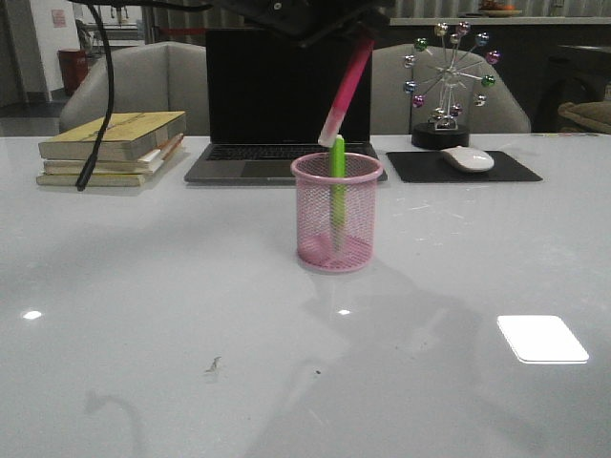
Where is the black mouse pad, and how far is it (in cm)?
(452, 164), 73.8 cm
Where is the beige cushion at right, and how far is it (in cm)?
(597, 114), 156.2 cm
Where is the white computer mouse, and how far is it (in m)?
(472, 159), 0.731 m
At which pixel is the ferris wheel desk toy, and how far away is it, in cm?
(431, 83), 112.3 cm
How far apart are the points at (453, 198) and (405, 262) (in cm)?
21.1
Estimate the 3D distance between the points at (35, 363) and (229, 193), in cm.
38.2
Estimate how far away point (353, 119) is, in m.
0.872
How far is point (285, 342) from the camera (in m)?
0.372
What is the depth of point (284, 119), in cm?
87.5
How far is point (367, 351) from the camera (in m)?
0.359
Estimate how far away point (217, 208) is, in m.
0.625
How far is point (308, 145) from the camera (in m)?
0.879
